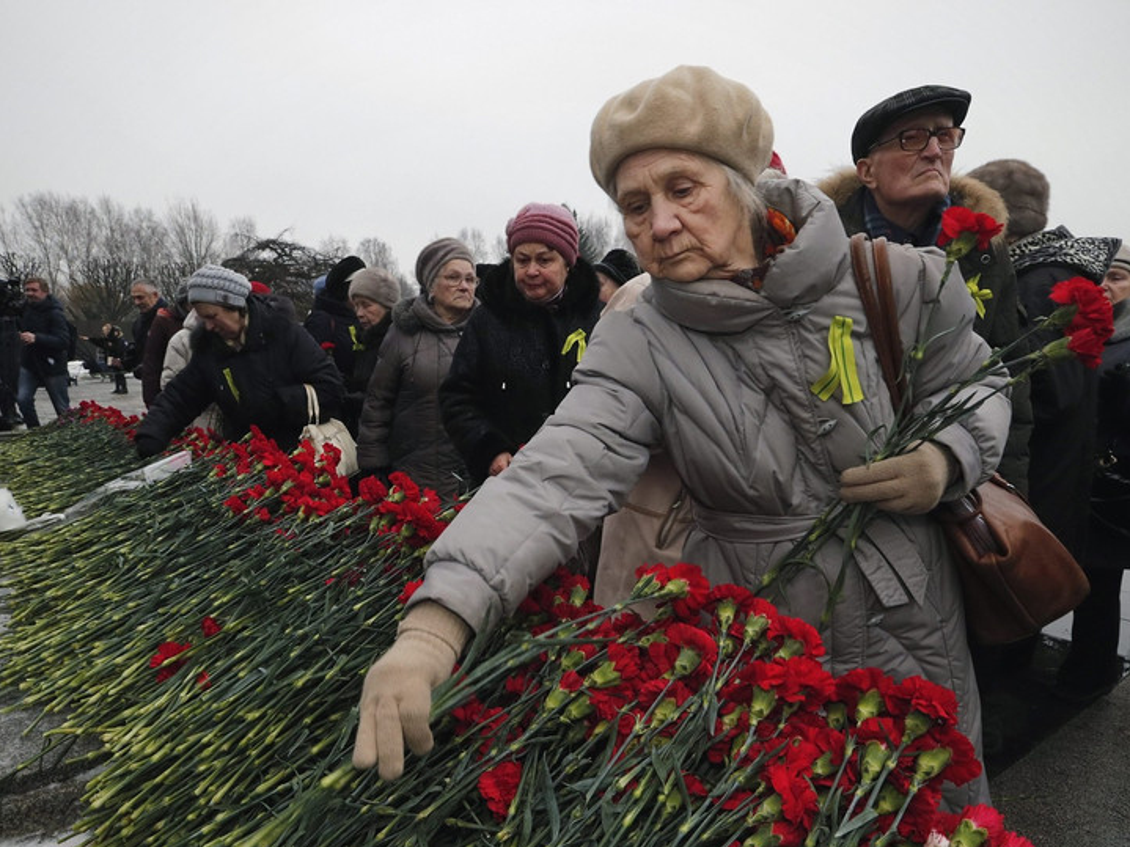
What's the z-distance of the eyeglasses located at 923,139 from the camera? Roughly is fine. ~1489 mm
Is the brown leather handbag located at 978,517 farther from the camera than the white glove located at 407,689, or is it the other way around? the brown leather handbag
